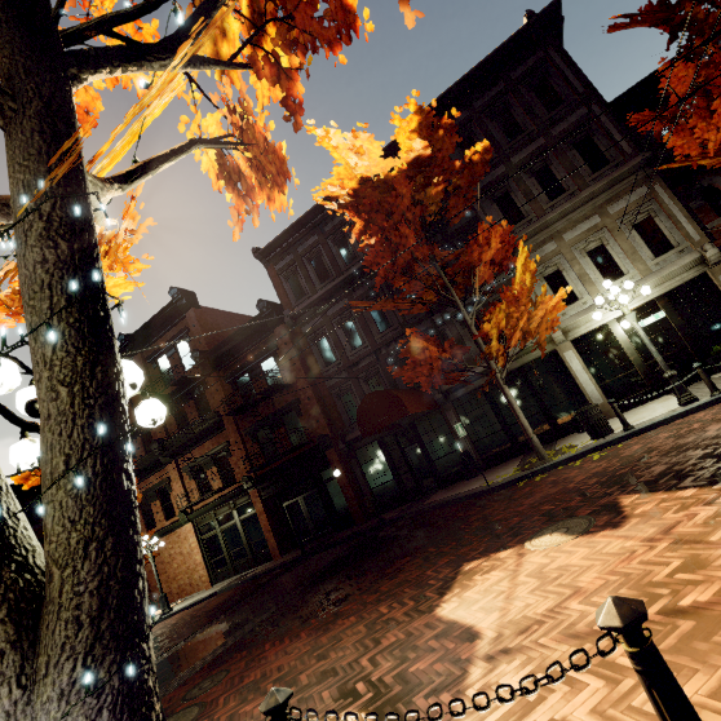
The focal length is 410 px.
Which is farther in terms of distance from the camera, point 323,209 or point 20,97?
point 323,209

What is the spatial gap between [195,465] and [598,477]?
62.6ft

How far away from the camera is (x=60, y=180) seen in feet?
6.51

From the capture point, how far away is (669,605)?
10.8 feet

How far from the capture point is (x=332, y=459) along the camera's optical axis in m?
18.6

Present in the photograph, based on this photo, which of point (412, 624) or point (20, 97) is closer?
point (20, 97)

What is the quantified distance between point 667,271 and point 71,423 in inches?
652

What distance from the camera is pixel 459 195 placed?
12.4 meters

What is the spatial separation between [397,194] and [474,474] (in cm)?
1112

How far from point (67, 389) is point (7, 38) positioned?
196cm

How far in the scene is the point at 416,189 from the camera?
11557mm

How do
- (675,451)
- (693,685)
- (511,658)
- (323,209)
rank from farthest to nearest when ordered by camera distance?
(323,209) → (675,451) → (511,658) → (693,685)

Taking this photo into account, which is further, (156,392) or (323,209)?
(156,392)

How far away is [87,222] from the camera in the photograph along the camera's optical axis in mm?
2032

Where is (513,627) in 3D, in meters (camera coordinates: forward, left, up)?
(4.05, -1.49, -2.60)

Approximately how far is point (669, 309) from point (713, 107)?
6314 mm

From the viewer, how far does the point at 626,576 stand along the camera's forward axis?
13.1 ft

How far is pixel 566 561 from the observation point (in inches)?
195

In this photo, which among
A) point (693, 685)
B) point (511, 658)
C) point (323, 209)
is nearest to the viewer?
point (693, 685)

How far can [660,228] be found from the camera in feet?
45.7

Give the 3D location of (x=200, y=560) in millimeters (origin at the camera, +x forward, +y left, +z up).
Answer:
(21911, 8429, -10536)

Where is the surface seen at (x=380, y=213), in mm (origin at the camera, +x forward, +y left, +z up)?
(11613, -568, 4138)

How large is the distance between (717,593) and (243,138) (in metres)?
5.67
